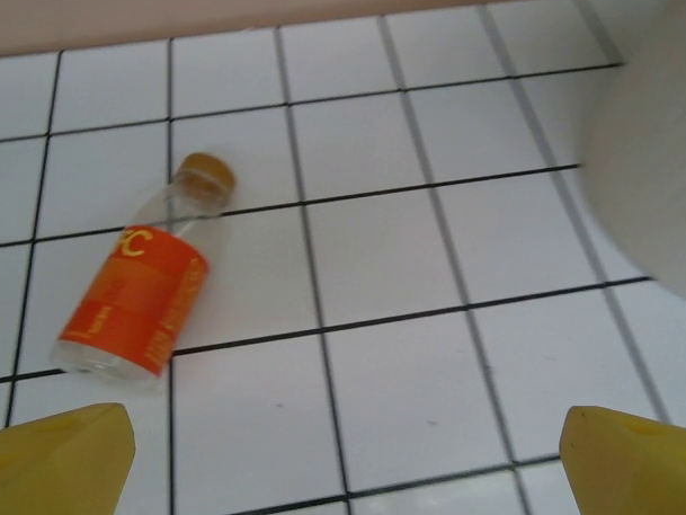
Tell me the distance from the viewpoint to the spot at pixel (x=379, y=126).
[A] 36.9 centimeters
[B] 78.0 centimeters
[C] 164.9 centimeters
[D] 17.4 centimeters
A
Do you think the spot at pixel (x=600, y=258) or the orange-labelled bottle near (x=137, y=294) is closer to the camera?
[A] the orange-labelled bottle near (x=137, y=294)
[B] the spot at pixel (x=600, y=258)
A
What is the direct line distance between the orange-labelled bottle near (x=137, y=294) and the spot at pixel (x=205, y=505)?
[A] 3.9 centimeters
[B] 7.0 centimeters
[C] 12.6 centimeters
C
